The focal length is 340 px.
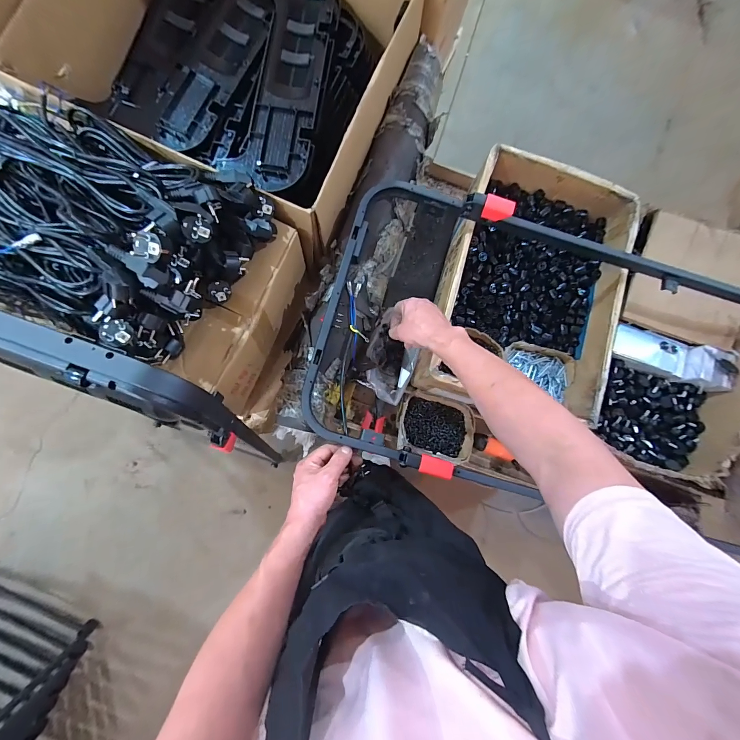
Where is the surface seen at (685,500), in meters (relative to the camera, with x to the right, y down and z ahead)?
(0.795, 0.330, 0.851)

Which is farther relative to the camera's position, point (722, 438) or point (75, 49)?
point (722, 438)

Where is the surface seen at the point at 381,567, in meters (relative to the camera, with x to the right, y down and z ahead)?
(0.013, 0.221, 0.377)

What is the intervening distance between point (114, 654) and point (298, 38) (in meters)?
1.974

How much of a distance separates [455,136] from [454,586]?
200.2 centimetres

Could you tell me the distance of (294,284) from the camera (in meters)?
0.656

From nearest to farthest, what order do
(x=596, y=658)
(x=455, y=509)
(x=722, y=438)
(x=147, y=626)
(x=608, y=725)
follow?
(x=608, y=725) < (x=596, y=658) < (x=722, y=438) < (x=147, y=626) < (x=455, y=509)

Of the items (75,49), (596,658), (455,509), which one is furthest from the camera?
(455,509)

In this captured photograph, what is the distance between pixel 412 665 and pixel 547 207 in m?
0.901

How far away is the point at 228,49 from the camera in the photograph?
682 mm

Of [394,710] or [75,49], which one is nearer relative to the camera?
[394,710]

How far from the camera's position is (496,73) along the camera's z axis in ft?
5.634

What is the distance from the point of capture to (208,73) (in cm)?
66.1

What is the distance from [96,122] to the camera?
50.5cm

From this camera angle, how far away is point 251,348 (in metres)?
0.578

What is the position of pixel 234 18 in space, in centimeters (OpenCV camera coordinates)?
(-27.7, -72.0, 69.1)

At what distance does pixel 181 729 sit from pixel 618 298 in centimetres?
92.7

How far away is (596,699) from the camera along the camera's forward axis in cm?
19.4

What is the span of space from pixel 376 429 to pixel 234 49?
0.844 meters

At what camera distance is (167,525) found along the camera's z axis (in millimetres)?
1350

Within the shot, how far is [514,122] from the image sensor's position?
1.766 meters

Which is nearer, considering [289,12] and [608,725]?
[608,725]

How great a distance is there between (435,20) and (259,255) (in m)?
0.654
